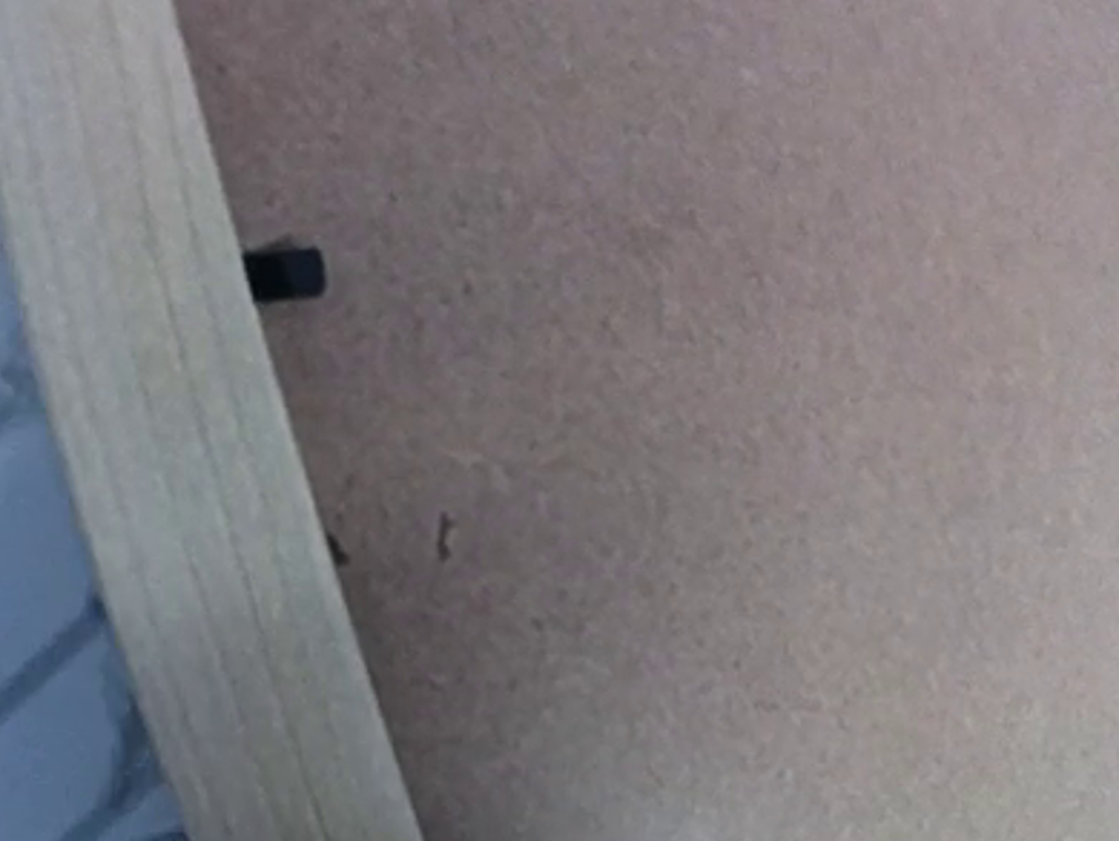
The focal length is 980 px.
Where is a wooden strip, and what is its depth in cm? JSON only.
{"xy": [193, 503], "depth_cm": 7.5}
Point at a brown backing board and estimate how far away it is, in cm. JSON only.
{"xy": [850, 325], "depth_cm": 11.8}
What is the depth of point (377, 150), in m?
0.097
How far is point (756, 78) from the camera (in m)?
0.114
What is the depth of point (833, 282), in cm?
11.7
